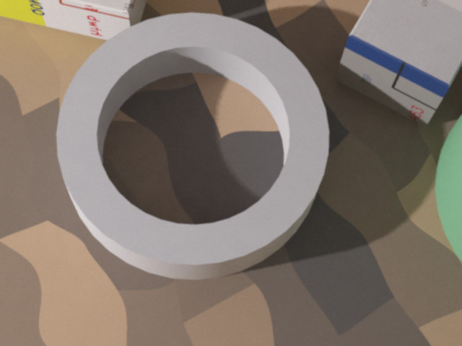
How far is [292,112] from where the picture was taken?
0.37 meters

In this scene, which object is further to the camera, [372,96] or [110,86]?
[372,96]

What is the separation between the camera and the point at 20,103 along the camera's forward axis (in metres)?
0.40

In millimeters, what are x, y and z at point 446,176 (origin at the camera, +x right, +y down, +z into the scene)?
(86, 2, 372)

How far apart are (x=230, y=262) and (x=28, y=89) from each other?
0.391ft

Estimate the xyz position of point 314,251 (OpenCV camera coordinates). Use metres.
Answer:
(0.034, 0.032, 0.379)

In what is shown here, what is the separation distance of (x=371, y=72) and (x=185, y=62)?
3.07 inches

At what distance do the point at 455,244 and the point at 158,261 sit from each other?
12.0 cm

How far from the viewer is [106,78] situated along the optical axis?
0.38 meters

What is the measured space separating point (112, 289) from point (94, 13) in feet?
0.37

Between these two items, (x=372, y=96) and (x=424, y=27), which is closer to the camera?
(x=424, y=27)

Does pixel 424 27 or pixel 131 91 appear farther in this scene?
pixel 131 91

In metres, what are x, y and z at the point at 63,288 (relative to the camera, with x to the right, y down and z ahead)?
(-0.066, 0.046, 0.370)

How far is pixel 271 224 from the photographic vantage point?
0.36 m

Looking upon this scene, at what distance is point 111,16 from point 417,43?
125 millimetres

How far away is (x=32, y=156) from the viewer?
1.275 ft

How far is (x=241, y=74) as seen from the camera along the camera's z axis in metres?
0.39

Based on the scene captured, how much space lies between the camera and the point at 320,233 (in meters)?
0.38

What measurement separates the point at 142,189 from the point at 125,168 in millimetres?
12

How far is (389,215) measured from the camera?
38.5 centimetres

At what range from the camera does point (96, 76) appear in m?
0.38
